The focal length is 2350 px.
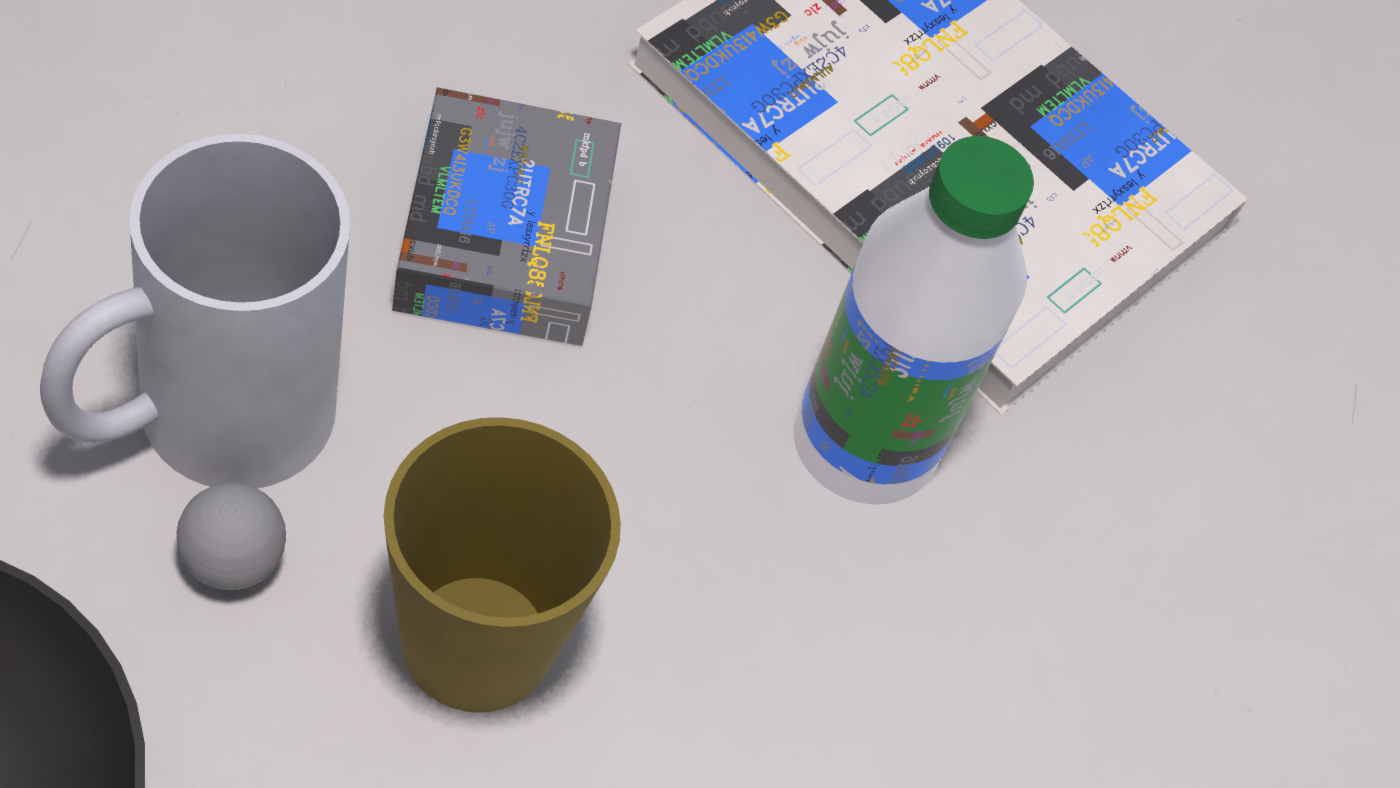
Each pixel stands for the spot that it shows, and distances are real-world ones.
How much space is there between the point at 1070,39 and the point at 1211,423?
187 millimetres

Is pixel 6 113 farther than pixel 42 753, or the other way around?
pixel 6 113

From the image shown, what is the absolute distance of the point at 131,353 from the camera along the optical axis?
2.702ft

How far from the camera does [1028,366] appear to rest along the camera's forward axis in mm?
860

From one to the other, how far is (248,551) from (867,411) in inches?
8.30

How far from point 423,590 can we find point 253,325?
98 millimetres

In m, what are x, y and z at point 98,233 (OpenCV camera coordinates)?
(-0.217, -0.058, 0.847)

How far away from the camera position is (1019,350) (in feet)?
2.832

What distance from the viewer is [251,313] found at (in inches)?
28.00

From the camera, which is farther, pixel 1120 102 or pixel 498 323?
pixel 1120 102

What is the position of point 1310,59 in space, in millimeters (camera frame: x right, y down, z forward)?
(259, -142, 995)

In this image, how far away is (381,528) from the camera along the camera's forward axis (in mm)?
804

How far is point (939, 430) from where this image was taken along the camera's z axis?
80.5cm

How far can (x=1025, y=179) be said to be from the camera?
0.724 meters

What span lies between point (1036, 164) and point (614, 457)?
0.690ft

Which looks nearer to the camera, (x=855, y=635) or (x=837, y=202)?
(x=855, y=635)

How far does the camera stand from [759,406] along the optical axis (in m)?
0.857
